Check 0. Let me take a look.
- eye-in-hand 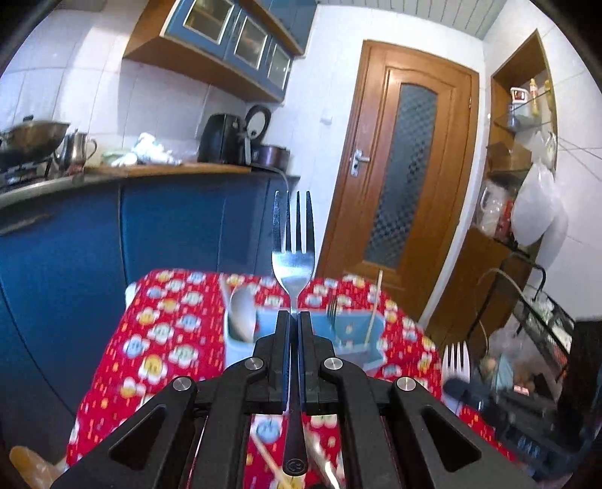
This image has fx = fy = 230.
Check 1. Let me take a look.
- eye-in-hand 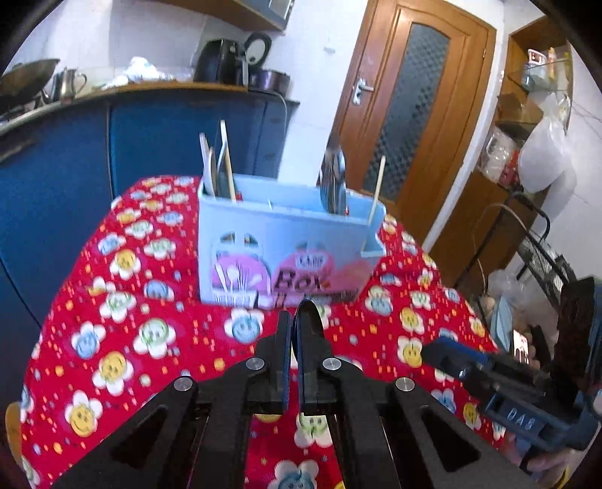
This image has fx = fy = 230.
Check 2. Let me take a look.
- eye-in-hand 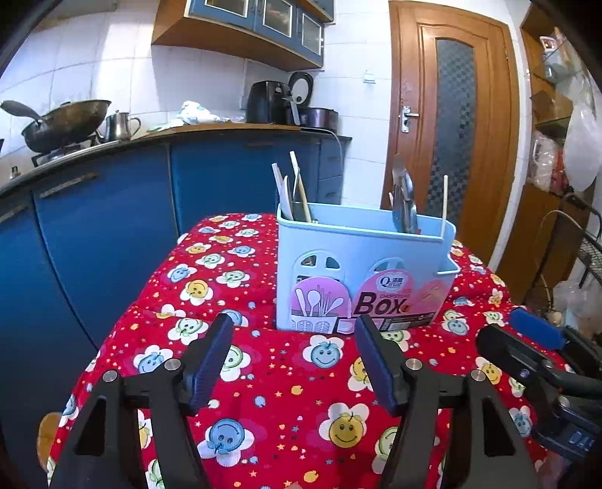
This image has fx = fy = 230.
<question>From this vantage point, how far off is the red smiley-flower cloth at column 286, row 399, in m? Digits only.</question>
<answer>0.155</answer>
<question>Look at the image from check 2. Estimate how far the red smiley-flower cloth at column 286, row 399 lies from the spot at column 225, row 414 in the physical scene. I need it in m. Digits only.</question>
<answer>0.048</answer>
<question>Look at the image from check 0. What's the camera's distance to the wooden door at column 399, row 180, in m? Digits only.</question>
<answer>1.315</answer>
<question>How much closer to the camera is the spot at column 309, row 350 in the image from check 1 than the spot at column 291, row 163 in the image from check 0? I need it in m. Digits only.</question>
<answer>1.436</answer>
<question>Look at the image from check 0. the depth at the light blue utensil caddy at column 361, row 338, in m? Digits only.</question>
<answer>0.299</answer>
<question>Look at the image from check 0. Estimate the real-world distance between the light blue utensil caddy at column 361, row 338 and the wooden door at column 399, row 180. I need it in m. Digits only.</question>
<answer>1.307</answer>
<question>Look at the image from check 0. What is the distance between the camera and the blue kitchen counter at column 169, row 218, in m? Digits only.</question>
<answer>0.643</answer>
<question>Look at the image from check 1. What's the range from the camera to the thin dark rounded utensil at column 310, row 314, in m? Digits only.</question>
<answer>0.123</answer>
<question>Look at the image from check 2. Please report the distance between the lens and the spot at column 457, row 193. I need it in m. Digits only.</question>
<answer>1.148</answer>
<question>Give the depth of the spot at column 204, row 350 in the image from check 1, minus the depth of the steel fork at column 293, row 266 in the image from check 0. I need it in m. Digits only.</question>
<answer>0.035</answer>
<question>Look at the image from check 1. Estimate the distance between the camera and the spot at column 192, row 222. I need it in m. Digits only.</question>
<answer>0.315</answer>
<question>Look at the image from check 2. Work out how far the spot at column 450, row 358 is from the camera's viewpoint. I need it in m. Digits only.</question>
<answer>0.177</answer>
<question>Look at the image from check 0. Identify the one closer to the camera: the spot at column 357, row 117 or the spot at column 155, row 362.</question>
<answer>spot at column 155, row 362</answer>
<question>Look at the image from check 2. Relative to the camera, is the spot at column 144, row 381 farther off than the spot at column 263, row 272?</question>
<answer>no</answer>
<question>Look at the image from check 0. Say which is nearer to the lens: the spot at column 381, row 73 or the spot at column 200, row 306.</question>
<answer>spot at column 200, row 306</answer>
